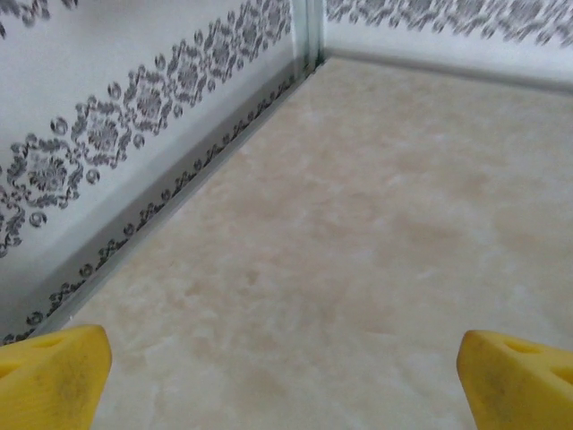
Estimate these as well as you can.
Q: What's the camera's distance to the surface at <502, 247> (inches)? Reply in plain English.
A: Maybe 11.0 inches.
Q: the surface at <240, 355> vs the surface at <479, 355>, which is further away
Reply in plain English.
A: The surface at <240, 355> lies farther out.
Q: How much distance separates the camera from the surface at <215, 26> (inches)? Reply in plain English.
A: 15.5 inches.
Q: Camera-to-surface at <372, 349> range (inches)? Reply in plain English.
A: 9.3 inches.
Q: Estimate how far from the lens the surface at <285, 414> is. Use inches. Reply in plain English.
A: About 8.5 inches from the camera.
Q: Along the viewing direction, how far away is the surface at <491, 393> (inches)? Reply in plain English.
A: It's 3.2 inches away.
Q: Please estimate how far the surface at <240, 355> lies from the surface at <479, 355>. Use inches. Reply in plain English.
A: Best guess: 7.4 inches.
